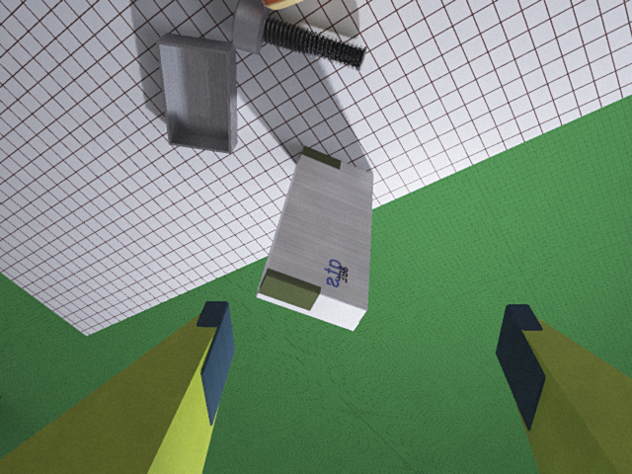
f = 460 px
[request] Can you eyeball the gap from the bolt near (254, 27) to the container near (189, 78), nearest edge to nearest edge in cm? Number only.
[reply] 0.7
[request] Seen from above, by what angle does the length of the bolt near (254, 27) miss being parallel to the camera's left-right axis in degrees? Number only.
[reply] 14
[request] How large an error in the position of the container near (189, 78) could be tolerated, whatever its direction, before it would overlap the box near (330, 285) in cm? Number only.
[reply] 5.7
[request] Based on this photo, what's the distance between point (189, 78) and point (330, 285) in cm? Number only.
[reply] 22.4
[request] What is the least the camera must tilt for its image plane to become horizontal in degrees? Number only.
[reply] 39
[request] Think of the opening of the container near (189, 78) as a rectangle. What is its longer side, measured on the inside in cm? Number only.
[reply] 8.5
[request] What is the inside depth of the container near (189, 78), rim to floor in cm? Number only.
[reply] 2.0
